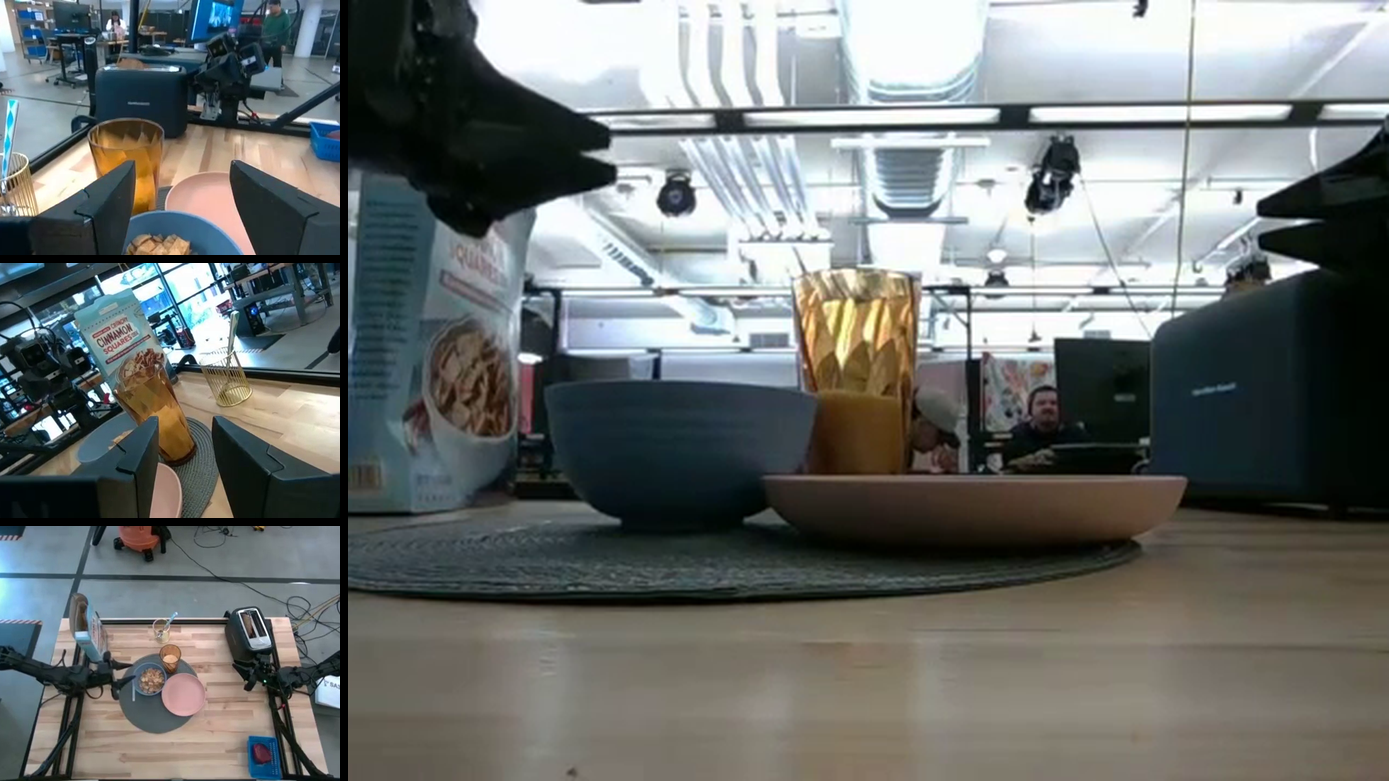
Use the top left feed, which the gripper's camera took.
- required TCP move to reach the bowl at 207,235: 4cm to the right, 15cm down and 11cm forward.
